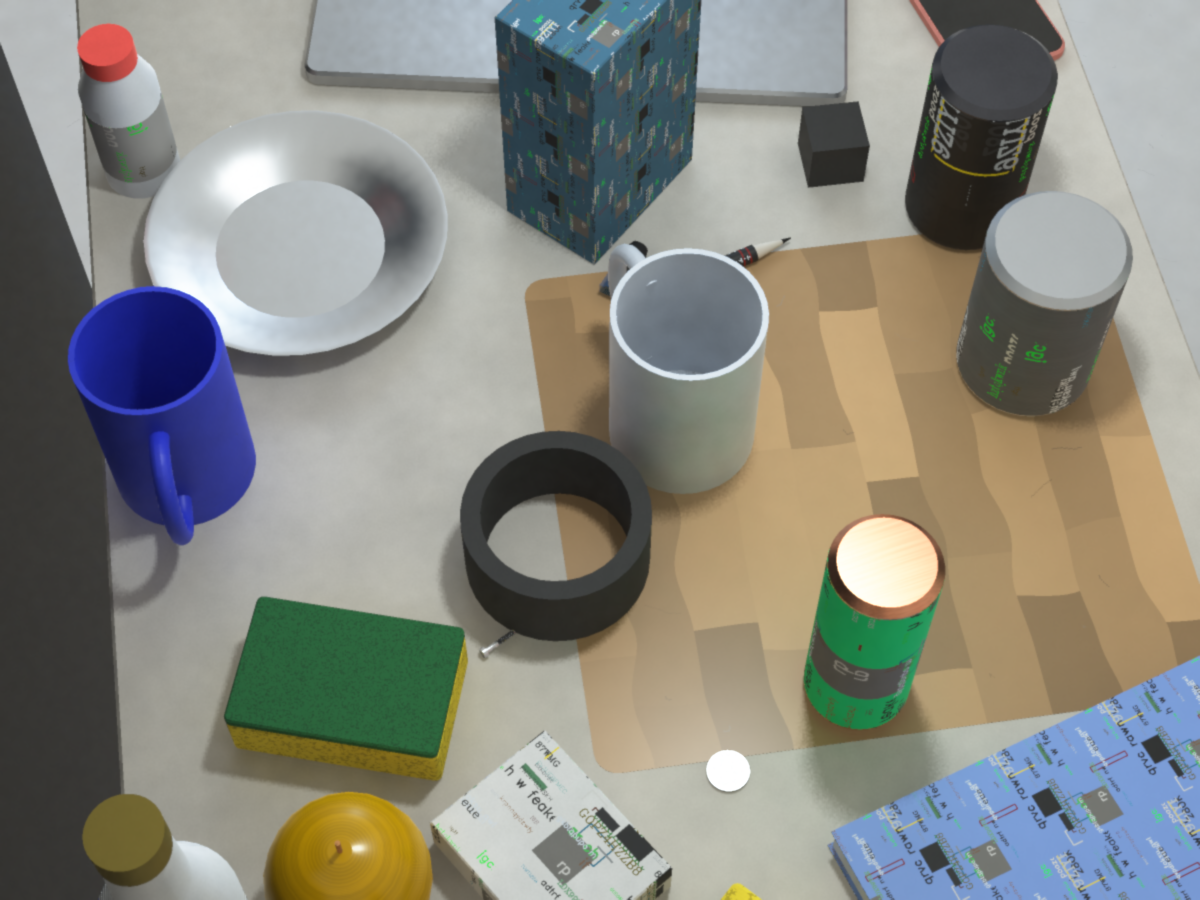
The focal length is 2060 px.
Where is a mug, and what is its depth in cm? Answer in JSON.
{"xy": [180, 436], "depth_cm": 101.2}
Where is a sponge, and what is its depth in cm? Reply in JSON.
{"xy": [347, 688], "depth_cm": 99.9}
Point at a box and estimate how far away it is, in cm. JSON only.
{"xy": [547, 835], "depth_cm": 96.9}
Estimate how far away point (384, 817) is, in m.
0.937
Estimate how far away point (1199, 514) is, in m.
1.088
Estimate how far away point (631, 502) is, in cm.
103.7
